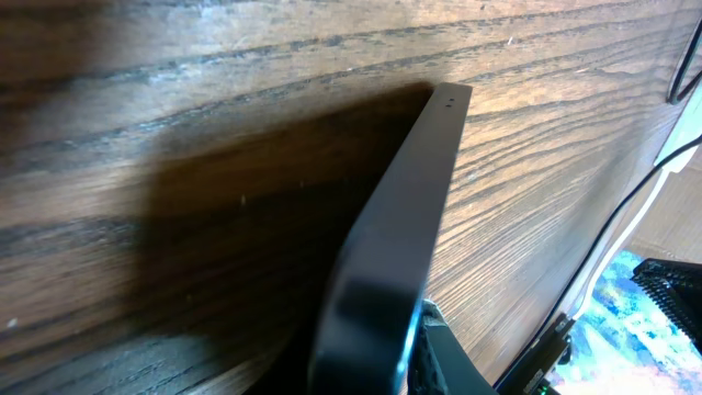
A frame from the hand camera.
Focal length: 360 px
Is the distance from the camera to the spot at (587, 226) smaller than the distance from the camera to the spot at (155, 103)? no
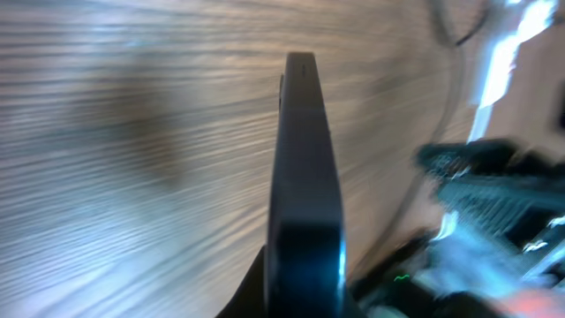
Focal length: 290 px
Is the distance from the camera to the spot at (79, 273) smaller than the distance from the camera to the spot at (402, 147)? yes
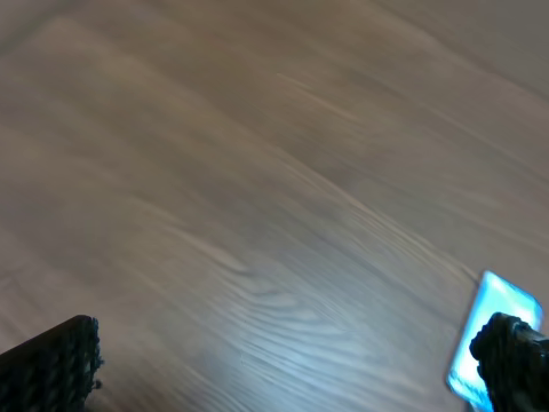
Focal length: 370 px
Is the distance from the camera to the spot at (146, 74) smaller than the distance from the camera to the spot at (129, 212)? no
